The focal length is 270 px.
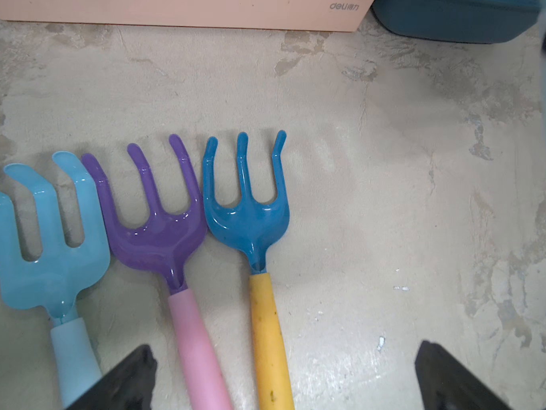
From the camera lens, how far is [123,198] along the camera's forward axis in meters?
0.215

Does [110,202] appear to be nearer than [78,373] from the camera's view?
No

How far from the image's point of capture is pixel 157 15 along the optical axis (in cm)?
23.8

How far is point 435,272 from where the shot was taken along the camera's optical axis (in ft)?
0.817

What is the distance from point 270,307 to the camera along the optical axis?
200 mm

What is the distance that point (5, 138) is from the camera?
211mm

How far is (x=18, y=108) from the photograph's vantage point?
217 millimetres

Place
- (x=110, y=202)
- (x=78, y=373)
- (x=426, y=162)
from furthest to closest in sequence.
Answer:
(x=426, y=162) > (x=110, y=202) > (x=78, y=373)

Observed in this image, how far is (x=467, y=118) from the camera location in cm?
30.0

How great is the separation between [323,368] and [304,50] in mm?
280

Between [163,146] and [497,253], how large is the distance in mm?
343

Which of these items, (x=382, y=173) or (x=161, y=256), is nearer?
(x=161, y=256)

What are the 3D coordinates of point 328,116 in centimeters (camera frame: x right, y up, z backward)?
(5.6, 8.3, -26.4)

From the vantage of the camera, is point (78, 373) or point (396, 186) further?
point (396, 186)

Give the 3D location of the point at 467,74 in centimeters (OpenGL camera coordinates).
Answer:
(24.1, 15.1, -31.5)

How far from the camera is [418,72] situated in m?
0.300

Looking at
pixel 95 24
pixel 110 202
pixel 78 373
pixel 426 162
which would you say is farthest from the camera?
pixel 426 162

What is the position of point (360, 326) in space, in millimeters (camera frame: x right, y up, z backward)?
(75, -97, -225)

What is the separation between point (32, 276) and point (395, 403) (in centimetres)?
28.4

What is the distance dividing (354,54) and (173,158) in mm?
216

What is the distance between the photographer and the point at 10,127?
213 millimetres

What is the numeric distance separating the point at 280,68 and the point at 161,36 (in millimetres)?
110

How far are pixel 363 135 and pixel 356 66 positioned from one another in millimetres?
76
